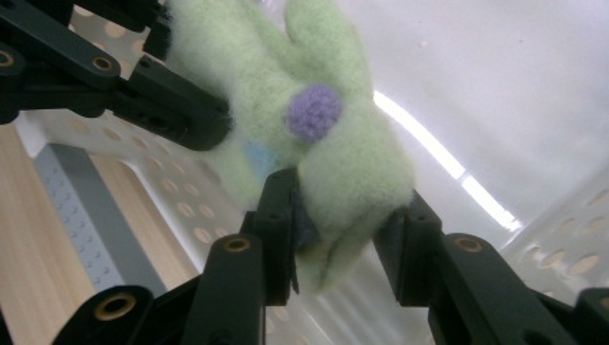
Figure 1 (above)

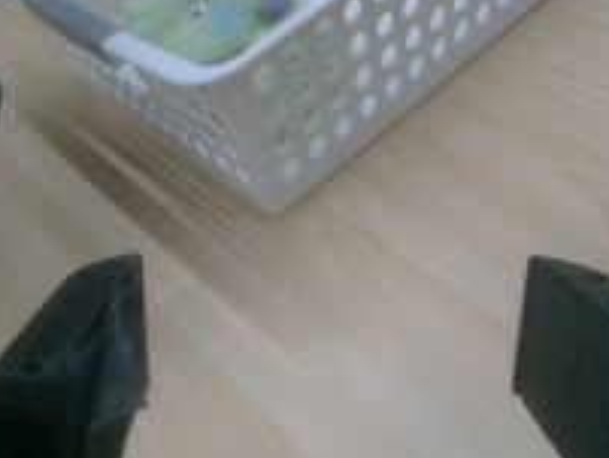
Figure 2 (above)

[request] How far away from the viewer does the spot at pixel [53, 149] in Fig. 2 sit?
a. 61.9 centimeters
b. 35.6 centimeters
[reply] b
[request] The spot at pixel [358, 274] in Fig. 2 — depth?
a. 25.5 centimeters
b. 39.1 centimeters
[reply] a
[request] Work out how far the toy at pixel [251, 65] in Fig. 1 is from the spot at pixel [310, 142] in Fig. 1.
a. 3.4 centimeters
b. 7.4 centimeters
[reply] a
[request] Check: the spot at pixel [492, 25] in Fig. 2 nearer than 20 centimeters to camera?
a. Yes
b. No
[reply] b
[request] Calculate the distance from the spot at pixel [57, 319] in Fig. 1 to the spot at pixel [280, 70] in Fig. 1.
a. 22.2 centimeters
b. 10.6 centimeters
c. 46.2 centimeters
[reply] a
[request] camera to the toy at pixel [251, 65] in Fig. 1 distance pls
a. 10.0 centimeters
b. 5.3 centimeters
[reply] a
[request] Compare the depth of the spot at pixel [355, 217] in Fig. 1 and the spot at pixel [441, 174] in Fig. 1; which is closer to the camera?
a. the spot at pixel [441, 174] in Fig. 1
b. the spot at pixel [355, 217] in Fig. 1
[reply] b
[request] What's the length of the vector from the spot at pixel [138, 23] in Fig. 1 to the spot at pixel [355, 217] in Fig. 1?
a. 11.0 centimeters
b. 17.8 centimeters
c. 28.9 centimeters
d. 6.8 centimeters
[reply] a
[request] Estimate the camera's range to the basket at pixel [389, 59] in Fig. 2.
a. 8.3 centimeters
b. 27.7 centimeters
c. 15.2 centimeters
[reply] b
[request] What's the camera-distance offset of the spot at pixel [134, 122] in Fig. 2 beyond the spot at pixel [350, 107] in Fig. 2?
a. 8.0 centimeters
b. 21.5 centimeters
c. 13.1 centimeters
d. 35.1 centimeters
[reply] a
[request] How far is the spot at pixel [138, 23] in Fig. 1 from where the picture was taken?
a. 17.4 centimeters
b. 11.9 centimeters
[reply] b
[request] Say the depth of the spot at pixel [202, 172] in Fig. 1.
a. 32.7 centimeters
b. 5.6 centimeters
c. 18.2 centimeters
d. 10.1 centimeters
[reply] c
